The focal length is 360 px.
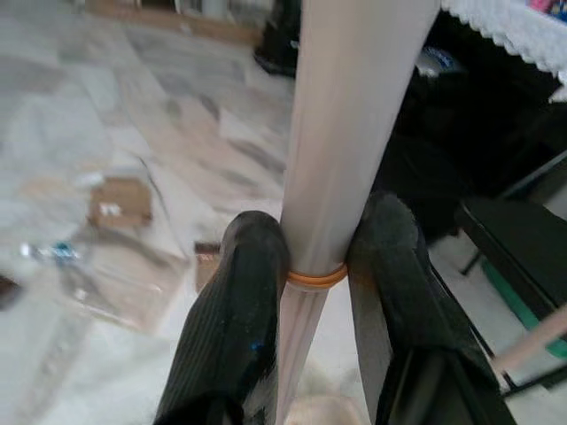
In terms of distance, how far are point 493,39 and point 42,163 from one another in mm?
1509

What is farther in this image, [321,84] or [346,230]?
[346,230]

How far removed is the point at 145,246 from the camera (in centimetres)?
98.8

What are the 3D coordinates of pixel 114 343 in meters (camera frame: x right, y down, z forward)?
(-0.381, 0.297, 0.800)

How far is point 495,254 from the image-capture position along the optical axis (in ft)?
2.60

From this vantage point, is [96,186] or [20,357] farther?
[96,186]

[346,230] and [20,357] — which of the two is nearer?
[346,230]

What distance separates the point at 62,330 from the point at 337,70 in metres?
0.92

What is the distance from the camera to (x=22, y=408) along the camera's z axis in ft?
2.22

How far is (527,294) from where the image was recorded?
729mm

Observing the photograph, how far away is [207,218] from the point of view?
1132 mm

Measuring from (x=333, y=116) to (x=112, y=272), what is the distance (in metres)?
0.96

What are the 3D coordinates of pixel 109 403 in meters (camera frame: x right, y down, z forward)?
(-0.355, 0.390, 0.722)

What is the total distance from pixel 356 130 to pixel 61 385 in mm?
874

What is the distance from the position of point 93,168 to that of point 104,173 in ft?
0.13

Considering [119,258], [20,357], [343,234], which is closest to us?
[343,234]

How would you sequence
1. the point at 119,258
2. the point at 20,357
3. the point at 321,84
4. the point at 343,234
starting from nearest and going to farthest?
1. the point at 321,84
2. the point at 343,234
3. the point at 20,357
4. the point at 119,258

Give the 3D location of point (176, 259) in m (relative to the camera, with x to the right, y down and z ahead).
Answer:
(-0.299, 0.136, 0.989)

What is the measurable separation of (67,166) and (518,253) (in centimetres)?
124.6

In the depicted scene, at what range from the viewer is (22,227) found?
91.4 centimetres

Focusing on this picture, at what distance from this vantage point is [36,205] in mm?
971

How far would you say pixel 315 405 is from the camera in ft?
2.73

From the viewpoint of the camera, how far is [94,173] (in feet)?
3.64
